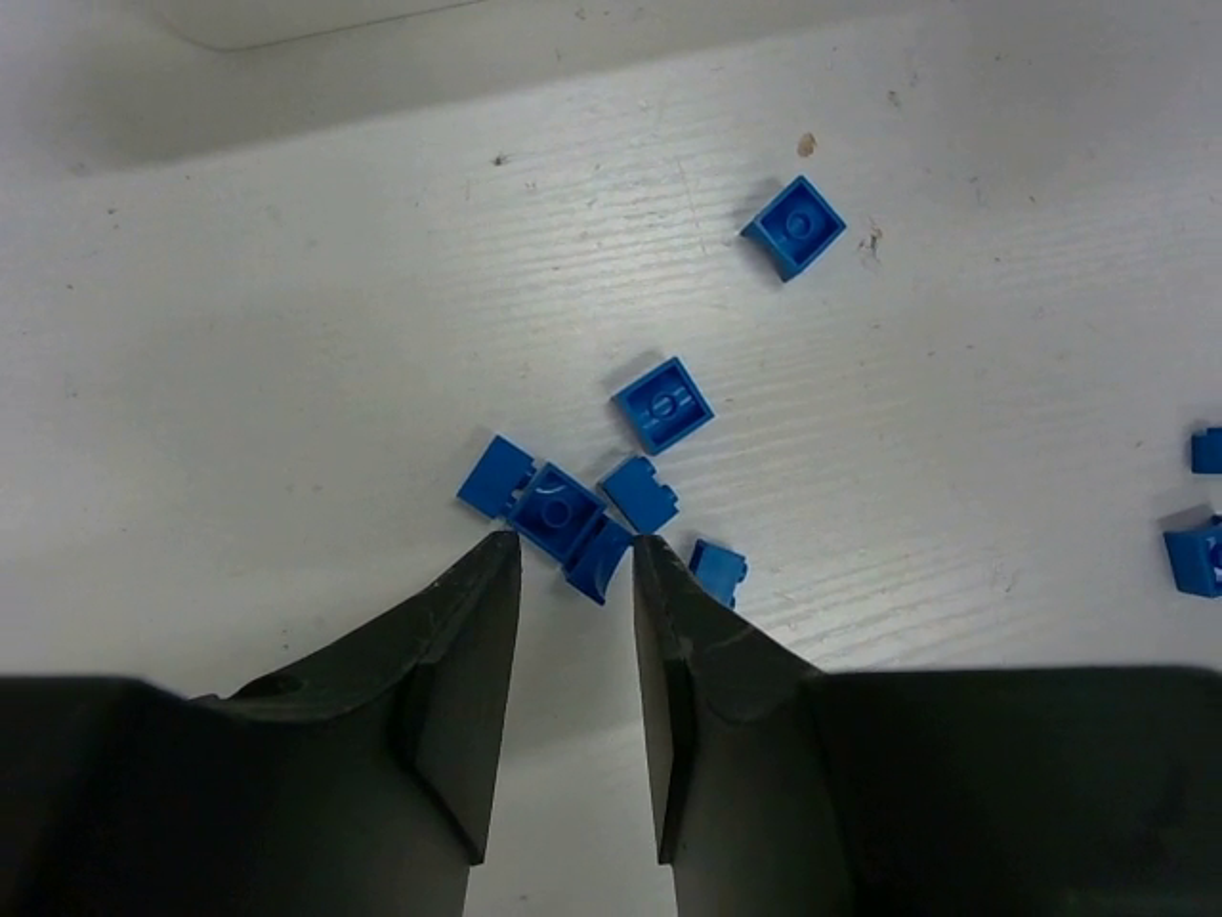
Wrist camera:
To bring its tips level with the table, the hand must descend 17mm.
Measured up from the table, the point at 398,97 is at 0mm.
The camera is 166mm above the table.
